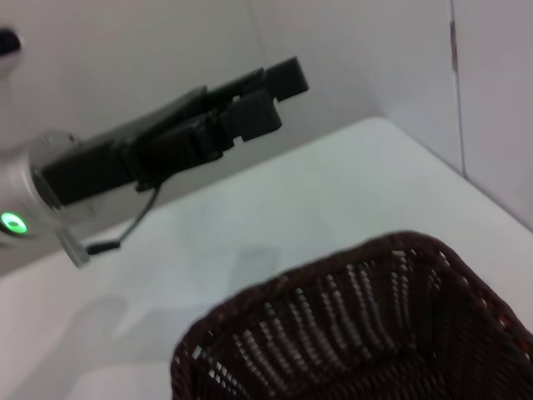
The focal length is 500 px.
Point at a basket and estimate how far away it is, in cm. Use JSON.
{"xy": [389, 318], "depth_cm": 35.9}
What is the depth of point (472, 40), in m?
0.404
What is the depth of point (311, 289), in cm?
34.3
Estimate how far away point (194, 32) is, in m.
0.664
